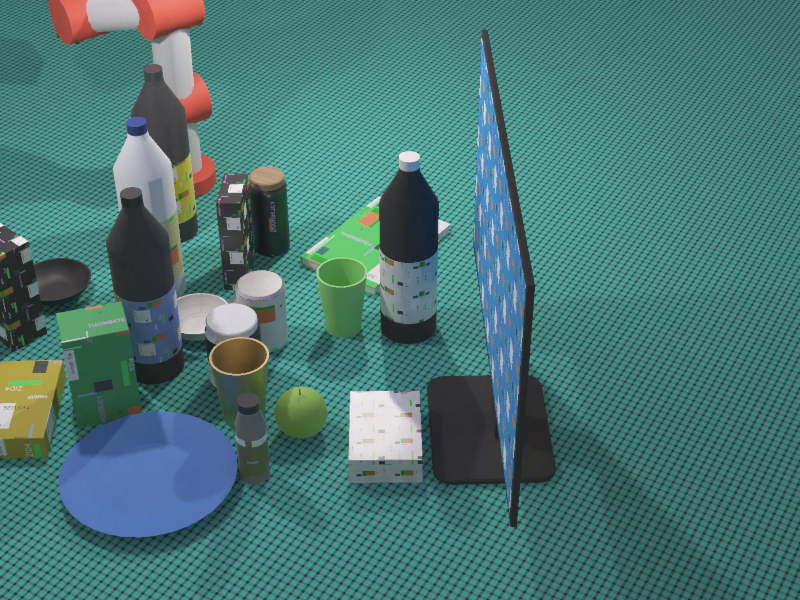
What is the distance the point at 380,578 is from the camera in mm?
1742

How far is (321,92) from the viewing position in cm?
274.2

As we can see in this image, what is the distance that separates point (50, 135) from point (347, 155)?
1.880 ft

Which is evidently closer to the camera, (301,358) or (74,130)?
(301,358)

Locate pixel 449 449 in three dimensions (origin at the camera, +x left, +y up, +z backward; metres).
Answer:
(-0.069, -0.209, -1.914)

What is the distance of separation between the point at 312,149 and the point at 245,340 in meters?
0.713

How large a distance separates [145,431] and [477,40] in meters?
1.336

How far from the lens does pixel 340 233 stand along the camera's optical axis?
2.323 metres

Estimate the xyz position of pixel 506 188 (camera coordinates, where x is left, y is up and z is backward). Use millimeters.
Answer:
(-126, 132, -1617)

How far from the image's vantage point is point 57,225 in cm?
237.0

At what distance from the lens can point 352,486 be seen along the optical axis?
187.1 cm

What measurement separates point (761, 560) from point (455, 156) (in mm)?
1053

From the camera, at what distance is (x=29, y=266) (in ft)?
6.718

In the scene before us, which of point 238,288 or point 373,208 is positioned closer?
point 238,288

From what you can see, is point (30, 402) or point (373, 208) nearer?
point (30, 402)

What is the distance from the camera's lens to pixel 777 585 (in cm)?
173.3

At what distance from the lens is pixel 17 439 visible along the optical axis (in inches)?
74.52
